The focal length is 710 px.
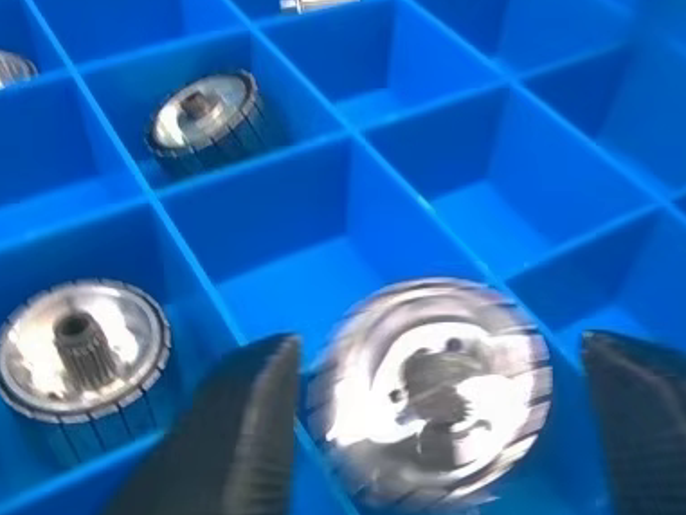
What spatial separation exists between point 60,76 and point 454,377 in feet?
0.492

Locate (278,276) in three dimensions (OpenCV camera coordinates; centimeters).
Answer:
(-2.0, 0.6, 22.5)

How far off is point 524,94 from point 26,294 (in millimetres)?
153

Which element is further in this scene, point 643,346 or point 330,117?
point 330,117

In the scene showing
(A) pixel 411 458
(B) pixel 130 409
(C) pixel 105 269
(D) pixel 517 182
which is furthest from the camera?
(D) pixel 517 182

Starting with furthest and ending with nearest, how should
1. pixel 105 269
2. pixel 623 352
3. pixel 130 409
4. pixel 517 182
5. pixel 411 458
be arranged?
pixel 517 182, pixel 105 269, pixel 130 409, pixel 411 458, pixel 623 352

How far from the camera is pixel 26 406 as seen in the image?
0.153 metres

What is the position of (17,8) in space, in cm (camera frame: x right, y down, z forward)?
(-11.0, -8.5, 24.6)

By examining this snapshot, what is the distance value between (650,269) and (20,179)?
191mm

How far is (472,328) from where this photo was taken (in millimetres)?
145

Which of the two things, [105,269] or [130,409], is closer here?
[130,409]

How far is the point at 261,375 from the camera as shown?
0.283 ft

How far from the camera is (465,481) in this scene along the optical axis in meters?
0.127

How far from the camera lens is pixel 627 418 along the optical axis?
0.085 metres

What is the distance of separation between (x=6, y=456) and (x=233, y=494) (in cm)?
12.4

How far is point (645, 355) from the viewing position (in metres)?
0.090

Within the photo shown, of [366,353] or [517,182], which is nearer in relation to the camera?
[366,353]

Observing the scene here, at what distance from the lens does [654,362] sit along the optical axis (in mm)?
86

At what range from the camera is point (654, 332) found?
0.204 m

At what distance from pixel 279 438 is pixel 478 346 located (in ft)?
0.222

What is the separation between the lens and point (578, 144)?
0.205m

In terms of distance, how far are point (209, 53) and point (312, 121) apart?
0.142ft

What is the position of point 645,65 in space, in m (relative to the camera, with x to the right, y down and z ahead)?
(0.101, -0.064, 0.235)
